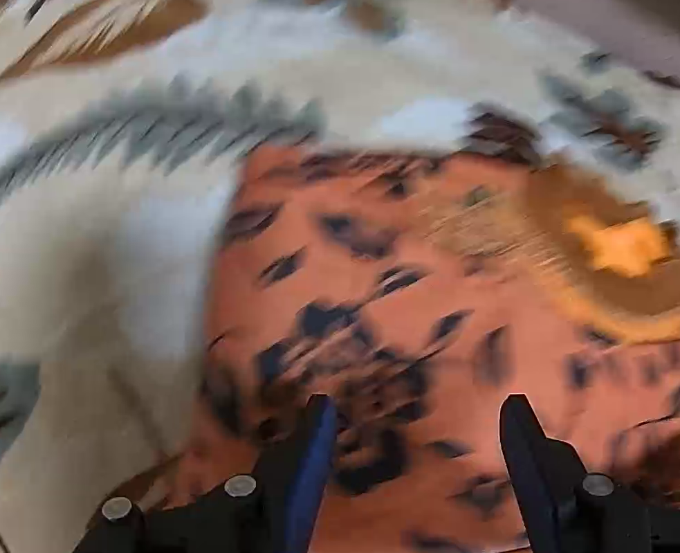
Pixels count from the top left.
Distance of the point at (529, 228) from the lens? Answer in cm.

22.1

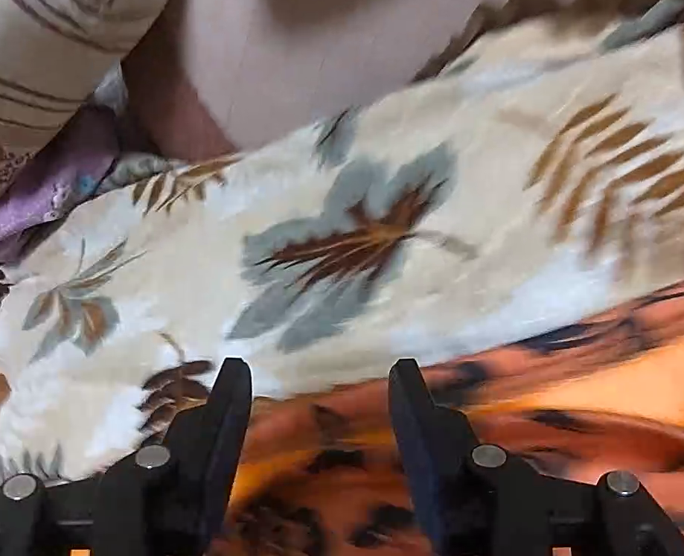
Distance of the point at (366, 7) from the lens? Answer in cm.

31.0

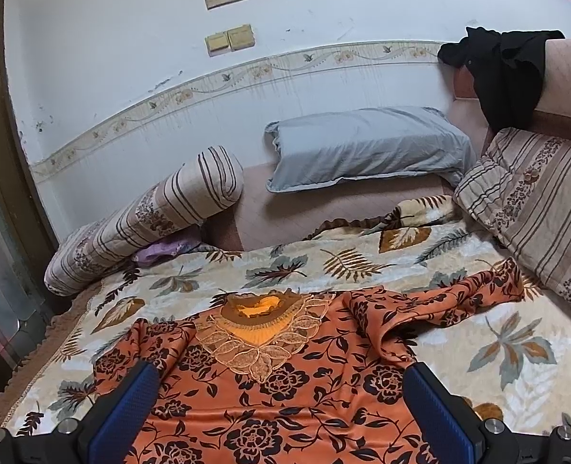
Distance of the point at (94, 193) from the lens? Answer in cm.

111.2

